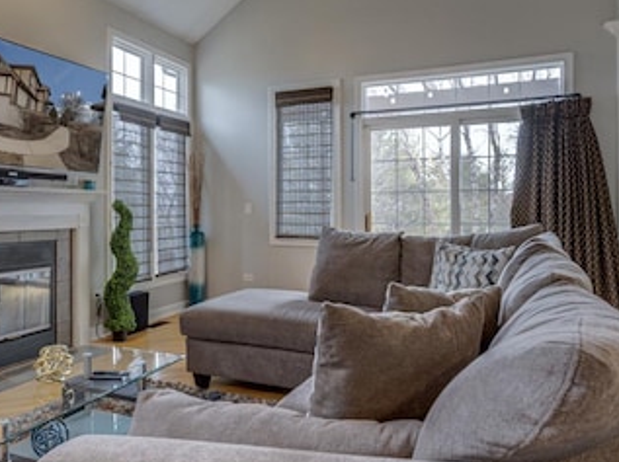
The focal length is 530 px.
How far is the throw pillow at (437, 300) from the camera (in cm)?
168.7
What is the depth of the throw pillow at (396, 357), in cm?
112.4
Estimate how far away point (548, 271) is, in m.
1.586
